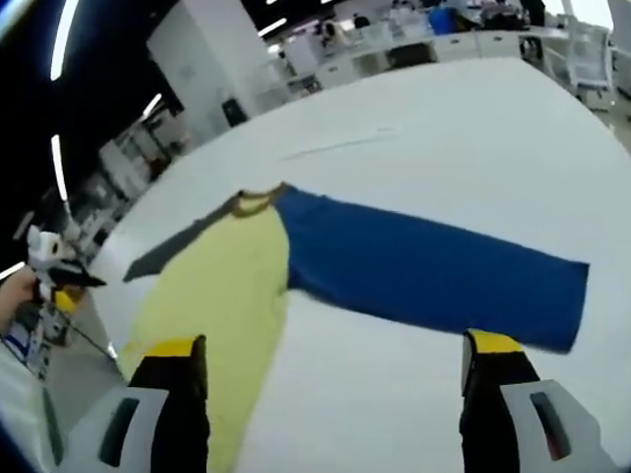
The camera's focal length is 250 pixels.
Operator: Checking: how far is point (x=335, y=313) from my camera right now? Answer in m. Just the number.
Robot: 0.228
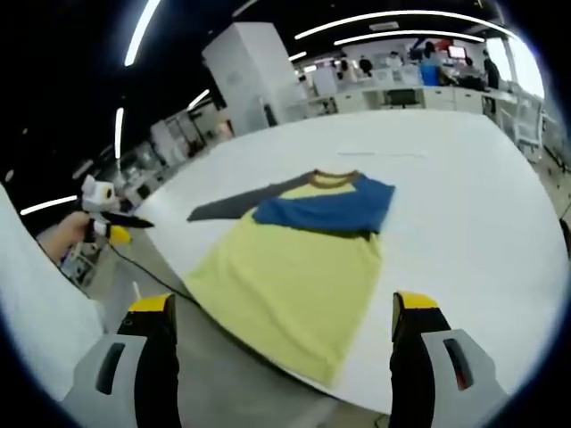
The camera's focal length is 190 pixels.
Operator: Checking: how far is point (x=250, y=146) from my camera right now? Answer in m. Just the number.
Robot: 1.153
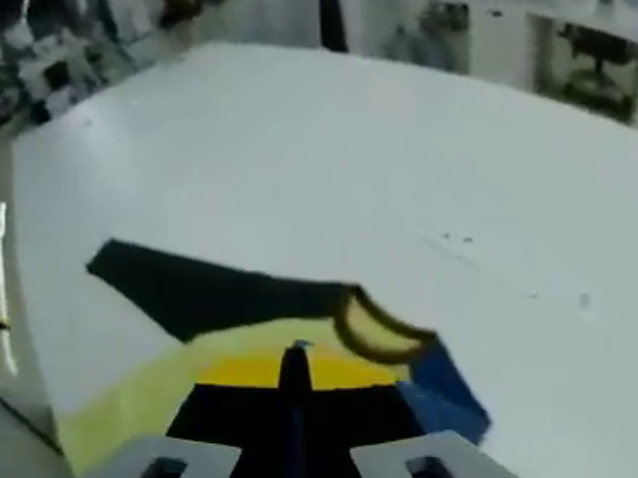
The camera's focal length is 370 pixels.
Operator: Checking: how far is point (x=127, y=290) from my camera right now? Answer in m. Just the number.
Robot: 0.529
